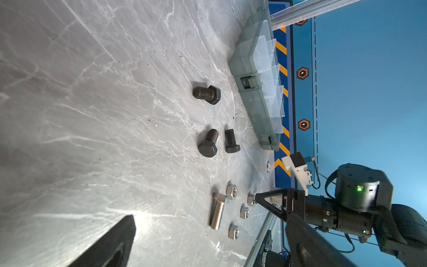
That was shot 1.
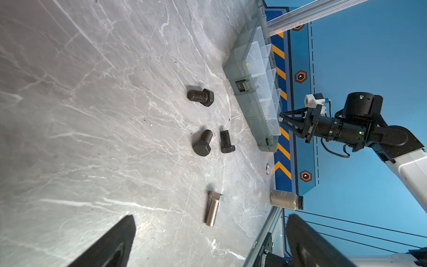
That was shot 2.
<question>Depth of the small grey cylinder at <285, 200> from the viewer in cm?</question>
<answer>56.5</answer>
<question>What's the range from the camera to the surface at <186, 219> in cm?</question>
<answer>22.7</answer>
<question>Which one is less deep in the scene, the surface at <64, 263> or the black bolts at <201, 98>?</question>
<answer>surface at <64, 263></answer>
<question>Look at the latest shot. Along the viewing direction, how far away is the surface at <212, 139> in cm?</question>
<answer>28.9</answer>
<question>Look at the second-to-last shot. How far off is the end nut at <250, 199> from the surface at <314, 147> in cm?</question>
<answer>42.6</answer>
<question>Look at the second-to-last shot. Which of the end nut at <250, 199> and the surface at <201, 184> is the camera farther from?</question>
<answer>end nut at <250, 199></answer>
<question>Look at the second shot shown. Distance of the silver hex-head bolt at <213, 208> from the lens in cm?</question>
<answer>26.2</answer>
